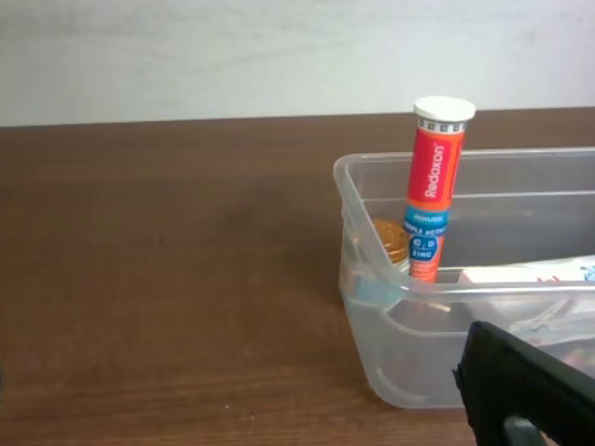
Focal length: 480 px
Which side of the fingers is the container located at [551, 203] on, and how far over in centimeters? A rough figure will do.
right by 22 centimeters
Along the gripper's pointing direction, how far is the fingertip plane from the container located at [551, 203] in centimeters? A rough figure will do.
22 centimeters
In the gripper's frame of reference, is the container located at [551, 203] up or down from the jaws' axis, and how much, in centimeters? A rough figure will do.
down by 8 centimeters
